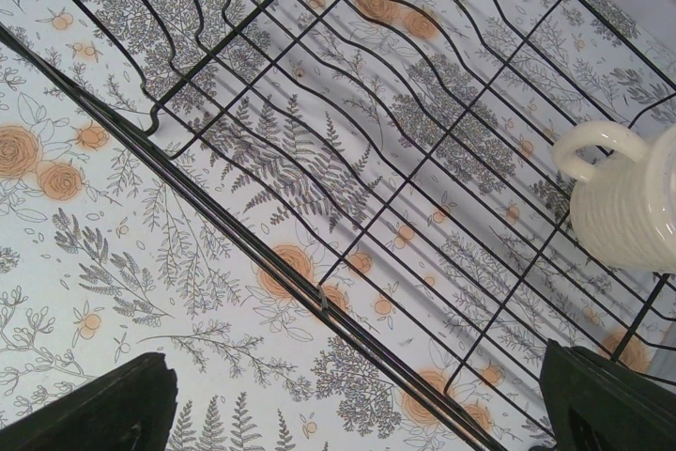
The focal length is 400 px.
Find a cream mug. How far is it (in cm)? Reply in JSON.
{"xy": [672, 202], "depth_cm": 23.8}
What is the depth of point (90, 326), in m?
0.281
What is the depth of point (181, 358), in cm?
28.8
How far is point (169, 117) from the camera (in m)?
0.306
